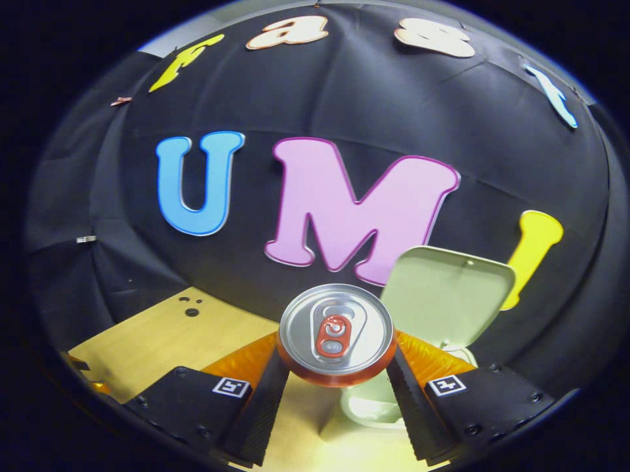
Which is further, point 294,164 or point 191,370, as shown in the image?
point 294,164

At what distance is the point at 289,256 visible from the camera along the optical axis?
467mm

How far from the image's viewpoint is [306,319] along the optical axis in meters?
0.09

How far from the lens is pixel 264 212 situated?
17.43 inches

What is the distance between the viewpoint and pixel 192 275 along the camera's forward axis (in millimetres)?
681

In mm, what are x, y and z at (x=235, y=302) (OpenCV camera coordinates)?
(-288, 265, 688)

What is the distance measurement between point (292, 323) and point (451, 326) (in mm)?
271

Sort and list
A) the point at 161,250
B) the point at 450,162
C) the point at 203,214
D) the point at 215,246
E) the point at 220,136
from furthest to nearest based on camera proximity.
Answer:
the point at 161,250 → the point at 215,246 → the point at 203,214 → the point at 220,136 → the point at 450,162

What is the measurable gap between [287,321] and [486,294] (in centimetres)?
27.3

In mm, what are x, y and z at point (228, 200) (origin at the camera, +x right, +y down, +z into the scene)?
(-199, -92, 454)

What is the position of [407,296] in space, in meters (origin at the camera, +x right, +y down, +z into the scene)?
(0.119, 0.090, 0.247)

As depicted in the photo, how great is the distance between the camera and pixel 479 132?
256 millimetres

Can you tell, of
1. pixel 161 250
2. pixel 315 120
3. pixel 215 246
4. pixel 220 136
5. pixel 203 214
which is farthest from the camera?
pixel 161 250

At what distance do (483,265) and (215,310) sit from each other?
80.4 centimetres

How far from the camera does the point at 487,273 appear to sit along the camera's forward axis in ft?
0.66

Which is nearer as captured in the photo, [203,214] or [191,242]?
[203,214]

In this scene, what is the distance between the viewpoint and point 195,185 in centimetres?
45.1

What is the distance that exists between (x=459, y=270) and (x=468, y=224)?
17.1 centimetres

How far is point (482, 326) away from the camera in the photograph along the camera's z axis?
0.21 meters

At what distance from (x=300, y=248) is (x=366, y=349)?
0.38 metres

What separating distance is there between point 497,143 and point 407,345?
0.42 m

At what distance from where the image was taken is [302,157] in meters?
0.38

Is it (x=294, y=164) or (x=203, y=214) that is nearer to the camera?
(x=294, y=164)
